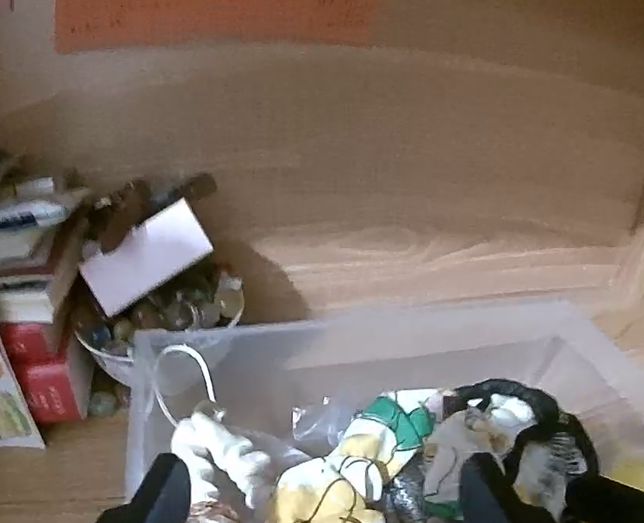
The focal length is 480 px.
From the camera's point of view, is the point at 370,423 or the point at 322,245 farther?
the point at 322,245

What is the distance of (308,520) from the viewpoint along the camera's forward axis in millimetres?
118

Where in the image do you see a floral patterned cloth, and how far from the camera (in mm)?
(334, 521), 117 mm

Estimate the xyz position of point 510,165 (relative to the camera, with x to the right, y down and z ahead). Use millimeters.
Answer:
(157, -85, 374)

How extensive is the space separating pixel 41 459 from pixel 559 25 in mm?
486

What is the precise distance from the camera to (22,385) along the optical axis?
0.719 feet

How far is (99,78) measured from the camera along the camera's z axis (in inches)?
10.47

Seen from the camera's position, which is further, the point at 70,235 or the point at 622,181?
the point at 622,181

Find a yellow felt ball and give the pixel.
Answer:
(641, 474)

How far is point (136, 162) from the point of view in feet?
0.97

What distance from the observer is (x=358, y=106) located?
0.32 metres

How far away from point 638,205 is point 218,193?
1.374 feet

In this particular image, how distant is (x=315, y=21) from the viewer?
0.29 m

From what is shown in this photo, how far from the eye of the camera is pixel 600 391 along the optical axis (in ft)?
0.79

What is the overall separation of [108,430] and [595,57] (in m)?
0.48

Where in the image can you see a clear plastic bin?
[594, 339]

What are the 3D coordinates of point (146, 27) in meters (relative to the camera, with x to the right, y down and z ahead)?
(-0.109, -0.152, 0.261)

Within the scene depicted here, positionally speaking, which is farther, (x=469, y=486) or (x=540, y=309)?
(x=540, y=309)

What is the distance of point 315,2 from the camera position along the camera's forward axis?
0.28 m

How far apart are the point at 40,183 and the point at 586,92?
0.42 metres
